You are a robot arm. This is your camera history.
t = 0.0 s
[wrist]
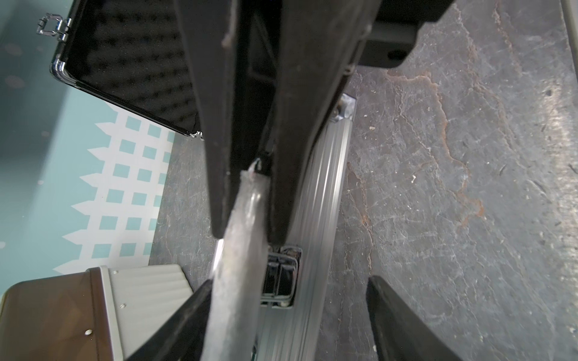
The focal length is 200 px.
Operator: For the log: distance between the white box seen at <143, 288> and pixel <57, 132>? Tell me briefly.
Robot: 0.379 m or so.
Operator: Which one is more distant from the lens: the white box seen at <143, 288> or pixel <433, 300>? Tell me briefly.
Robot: The white box seen at <143, 288> is the more distant one.
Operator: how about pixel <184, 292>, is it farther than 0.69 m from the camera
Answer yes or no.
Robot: No.
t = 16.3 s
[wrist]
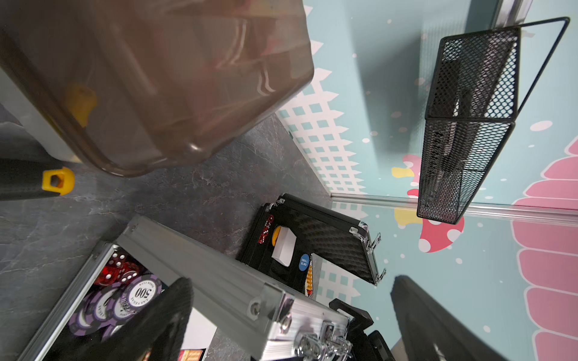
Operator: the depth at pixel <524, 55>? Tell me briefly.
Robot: I'd estimate 0.312 m.
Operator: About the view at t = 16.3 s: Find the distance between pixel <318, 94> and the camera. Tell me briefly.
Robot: That's 0.484 m.
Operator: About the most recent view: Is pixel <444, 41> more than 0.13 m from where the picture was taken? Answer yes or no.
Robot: Yes.
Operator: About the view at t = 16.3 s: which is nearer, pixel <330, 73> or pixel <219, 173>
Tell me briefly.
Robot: Pretty sure it's pixel <219, 173>.
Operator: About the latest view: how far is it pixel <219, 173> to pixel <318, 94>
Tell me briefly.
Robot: About 0.301 m.
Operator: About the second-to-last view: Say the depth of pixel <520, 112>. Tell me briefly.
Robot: I'd say 0.175 m.
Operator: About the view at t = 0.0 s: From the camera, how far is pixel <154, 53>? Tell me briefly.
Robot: Close to 0.329 m.
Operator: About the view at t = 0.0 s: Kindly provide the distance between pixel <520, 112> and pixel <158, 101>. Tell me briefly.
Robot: Roughly 0.467 m.
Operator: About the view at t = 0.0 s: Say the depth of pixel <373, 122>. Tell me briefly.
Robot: Depth: 0.249 m.
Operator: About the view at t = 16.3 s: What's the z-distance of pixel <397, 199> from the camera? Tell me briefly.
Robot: Its depth is about 0.829 m.
